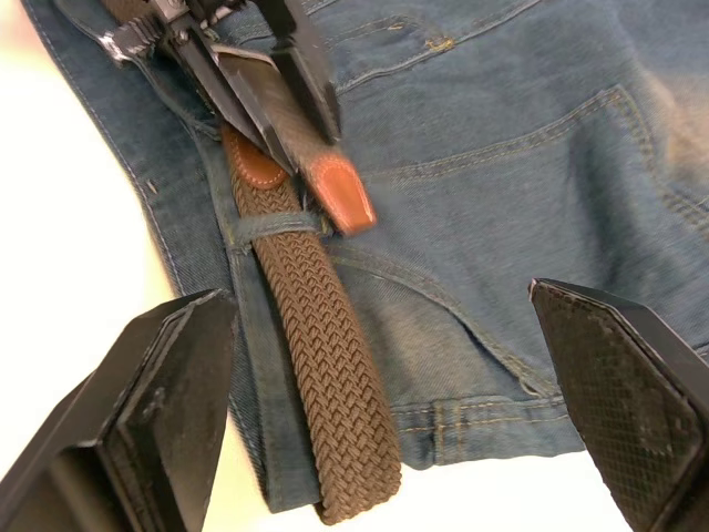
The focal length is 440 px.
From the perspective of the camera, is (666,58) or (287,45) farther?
(666,58)

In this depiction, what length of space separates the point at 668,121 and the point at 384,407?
246mm

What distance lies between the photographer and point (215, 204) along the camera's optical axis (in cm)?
21.0

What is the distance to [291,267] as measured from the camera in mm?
191

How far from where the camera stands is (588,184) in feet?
0.81

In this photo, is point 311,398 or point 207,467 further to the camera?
point 311,398

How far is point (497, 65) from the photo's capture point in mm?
282

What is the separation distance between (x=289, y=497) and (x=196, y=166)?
160 mm

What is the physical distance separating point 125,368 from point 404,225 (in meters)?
0.18

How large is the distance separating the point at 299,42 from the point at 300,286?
0.10 m

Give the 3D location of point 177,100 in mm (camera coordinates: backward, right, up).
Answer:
(-228, -93, 84)

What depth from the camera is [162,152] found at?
226 millimetres

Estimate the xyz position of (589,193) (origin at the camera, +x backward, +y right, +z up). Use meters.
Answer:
(-0.245, 0.133, 0.038)

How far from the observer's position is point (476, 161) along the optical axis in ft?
0.84

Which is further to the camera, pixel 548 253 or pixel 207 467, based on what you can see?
pixel 548 253

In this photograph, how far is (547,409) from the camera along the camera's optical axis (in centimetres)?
19.7

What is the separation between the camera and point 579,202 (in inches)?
9.68

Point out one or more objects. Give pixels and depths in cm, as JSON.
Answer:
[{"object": "braided belt", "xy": [322, 365], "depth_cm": 17.0}]
